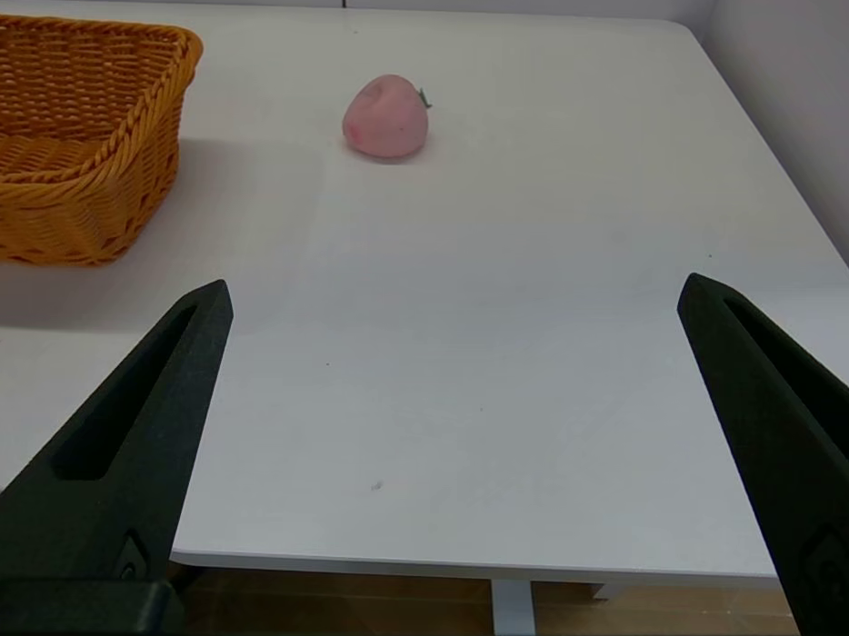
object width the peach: 59mm
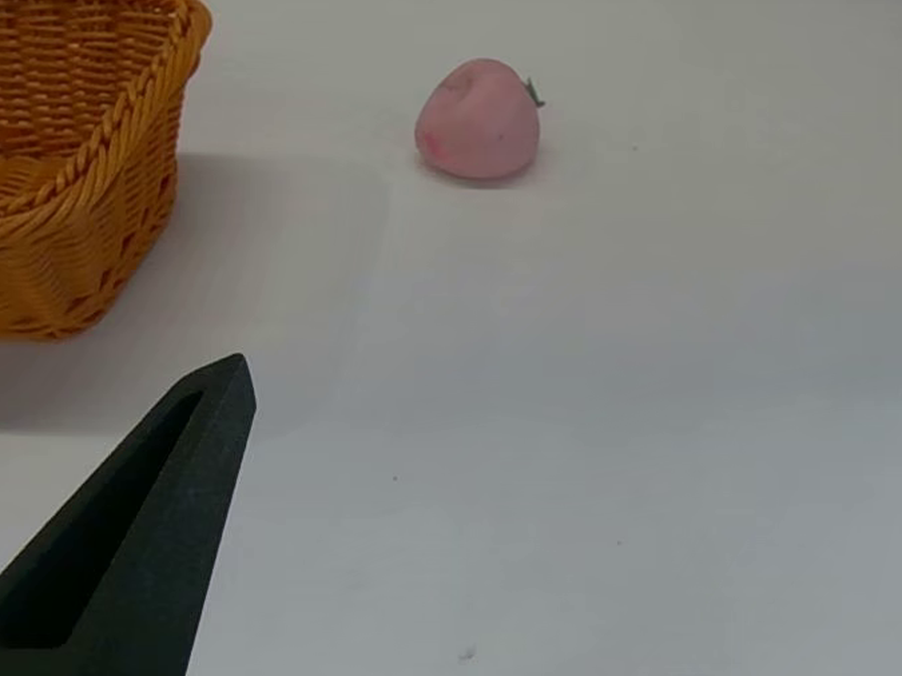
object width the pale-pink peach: 58mm
